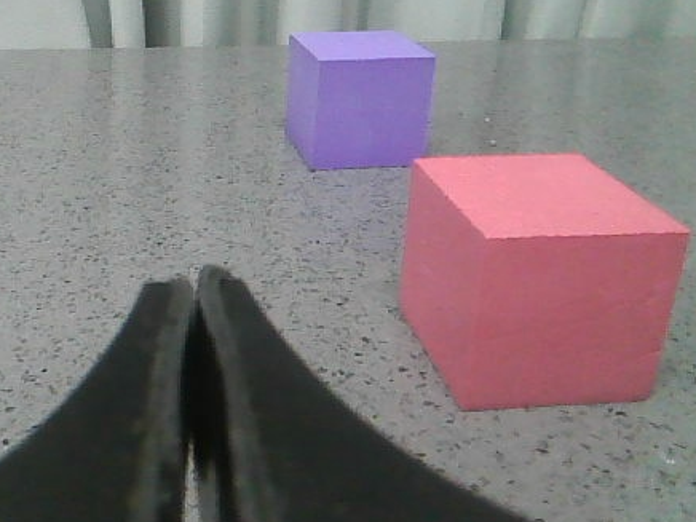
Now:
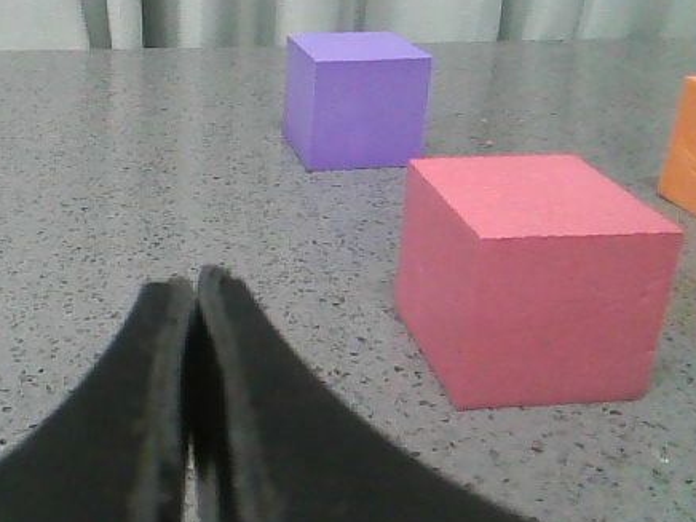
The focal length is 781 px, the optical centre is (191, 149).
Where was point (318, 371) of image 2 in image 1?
[321, 371]
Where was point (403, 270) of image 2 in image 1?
[407, 270]
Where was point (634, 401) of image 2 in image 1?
[640, 402]
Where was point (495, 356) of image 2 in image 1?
[500, 357]
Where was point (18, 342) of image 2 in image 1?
[21, 342]
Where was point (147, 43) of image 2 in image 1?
[149, 42]
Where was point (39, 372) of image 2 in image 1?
[42, 372]
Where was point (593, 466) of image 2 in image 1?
[598, 468]
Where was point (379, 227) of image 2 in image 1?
[382, 227]
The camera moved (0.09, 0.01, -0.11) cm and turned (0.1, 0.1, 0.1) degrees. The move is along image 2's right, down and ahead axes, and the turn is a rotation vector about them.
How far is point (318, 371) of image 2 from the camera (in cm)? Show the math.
In image 1: (321, 371)
Lens distortion: small
Corrected for the turn = (321, 371) rotated by (-0.1, -0.1, -0.1) degrees = (320, 372)
Disparity in x = 320 - 318 = 2 px, too small to triangulate
Estimated depth ~ 25.6 cm
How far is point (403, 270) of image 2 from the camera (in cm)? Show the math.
In image 1: (407, 270)
Lens distortion: small
Corrected for the turn = (407, 270) rotated by (-0.1, -0.1, -0.1) degrees = (406, 271)
Disparity in x = 406 - 403 = 3 px, too small to triangulate
Estimated depth ~ 28.1 cm
